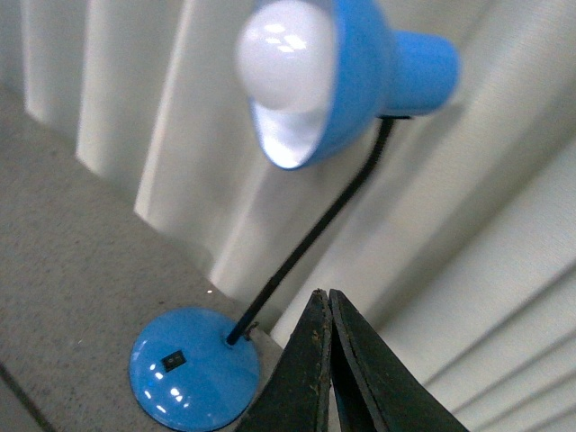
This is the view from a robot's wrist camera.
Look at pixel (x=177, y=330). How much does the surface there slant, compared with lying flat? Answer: About 14 deg
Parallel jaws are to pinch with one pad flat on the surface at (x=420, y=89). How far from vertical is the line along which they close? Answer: About 82 deg
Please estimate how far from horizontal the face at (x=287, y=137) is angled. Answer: About 76 deg
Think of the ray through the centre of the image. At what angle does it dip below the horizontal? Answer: About 30 deg
